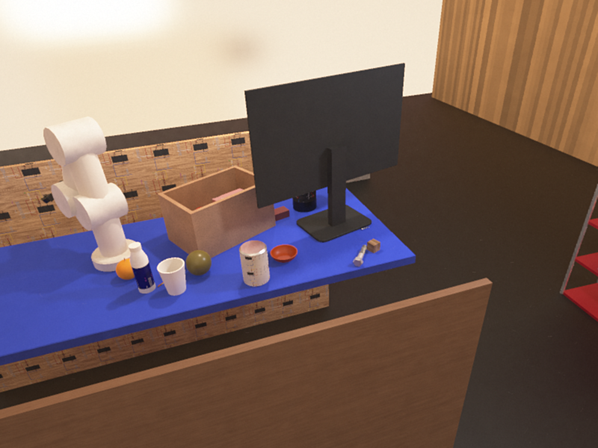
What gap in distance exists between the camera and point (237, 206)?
1.26 m

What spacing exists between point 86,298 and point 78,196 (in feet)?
0.93

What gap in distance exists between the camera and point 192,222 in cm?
116.4

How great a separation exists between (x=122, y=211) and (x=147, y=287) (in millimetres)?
244

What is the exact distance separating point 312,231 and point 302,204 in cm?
15.3

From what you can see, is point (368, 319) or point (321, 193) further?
point (321, 193)

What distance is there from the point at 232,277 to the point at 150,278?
0.729 ft

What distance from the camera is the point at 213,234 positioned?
1.23 m

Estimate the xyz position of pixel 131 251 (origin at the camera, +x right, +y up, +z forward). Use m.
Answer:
(-0.435, -0.071, 1.063)

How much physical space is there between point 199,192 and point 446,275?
1672 mm

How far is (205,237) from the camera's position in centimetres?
121.5

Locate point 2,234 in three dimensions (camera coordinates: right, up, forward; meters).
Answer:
(-1.125, -0.041, 1.551)

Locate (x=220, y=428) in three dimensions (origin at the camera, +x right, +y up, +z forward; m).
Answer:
(-0.169, -0.438, 0.875)

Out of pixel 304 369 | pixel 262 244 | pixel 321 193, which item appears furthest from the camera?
pixel 321 193

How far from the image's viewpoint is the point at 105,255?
1.22m

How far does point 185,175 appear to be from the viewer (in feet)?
5.46

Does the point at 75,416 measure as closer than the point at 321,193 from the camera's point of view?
Yes

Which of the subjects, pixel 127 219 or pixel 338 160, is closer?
pixel 338 160

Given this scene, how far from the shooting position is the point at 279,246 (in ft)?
4.12

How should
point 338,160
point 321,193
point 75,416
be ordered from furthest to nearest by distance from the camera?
point 321,193
point 338,160
point 75,416

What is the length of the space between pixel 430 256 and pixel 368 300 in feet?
2.00

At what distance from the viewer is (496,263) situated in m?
2.52

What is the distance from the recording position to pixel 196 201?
1376 millimetres
